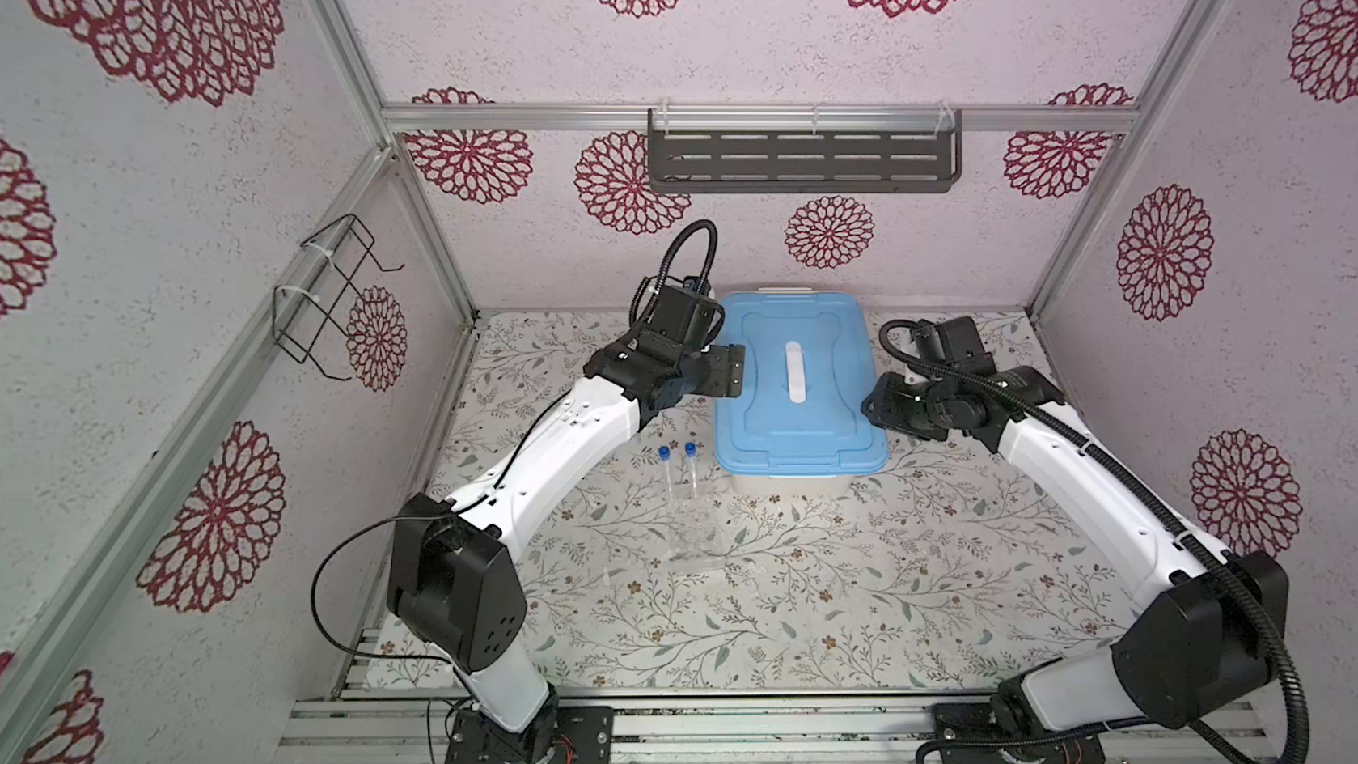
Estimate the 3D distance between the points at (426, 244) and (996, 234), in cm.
106.9
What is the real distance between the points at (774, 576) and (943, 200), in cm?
72.7
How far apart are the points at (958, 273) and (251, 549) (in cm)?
122.8
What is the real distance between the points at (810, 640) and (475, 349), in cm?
83.4
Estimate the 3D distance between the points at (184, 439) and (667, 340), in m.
0.494
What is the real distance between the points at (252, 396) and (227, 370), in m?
0.037
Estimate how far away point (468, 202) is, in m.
1.081
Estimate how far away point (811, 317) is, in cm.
98.6
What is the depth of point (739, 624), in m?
0.849
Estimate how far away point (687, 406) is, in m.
1.089
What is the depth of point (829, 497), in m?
0.975
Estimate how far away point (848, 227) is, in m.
1.146
